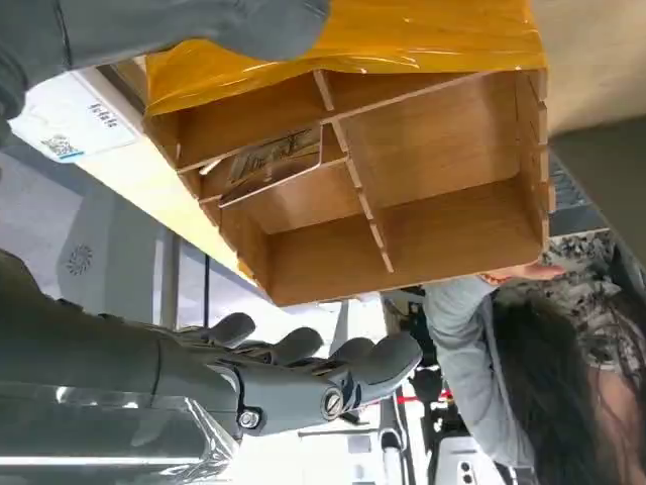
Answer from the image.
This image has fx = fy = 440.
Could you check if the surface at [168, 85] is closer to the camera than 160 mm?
no
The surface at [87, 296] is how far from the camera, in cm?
The depth is 113.3 cm.
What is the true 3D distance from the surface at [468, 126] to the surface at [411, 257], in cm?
Close to 9.2 cm.
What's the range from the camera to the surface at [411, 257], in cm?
Roughly 31.0 cm from the viewpoint.
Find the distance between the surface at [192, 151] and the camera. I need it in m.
It's 0.249 m away.
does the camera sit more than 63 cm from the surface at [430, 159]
no
